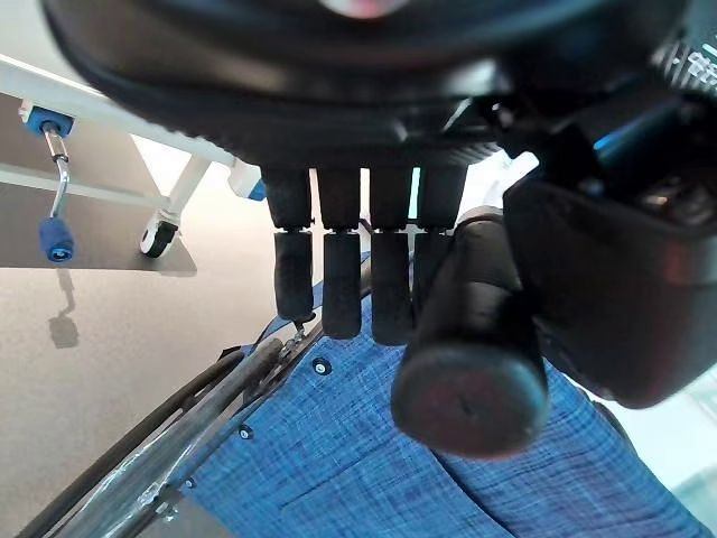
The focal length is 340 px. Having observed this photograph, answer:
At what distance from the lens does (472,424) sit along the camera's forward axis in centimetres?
6.2

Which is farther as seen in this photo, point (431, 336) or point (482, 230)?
point (482, 230)

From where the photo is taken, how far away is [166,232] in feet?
2.632

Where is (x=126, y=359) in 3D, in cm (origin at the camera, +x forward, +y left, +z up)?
(58.8, 42.7, -13.3)

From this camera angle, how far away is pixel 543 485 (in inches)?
7.38

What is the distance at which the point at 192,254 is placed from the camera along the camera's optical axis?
85.7 centimetres

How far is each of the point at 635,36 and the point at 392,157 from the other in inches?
1.92

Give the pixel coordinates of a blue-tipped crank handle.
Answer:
(57, 234)

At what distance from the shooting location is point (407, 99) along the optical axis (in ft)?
0.201

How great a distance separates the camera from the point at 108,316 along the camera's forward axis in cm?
61.5

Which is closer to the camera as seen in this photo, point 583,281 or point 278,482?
point 583,281

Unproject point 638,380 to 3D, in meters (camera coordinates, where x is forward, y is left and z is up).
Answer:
(0.061, -0.048, -0.018)

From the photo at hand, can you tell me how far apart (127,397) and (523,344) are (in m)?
0.672

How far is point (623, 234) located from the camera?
0.052m

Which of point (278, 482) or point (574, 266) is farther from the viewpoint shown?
point (278, 482)

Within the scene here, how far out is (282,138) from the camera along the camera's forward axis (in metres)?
0.073

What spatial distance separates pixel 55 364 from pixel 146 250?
1.071 ft
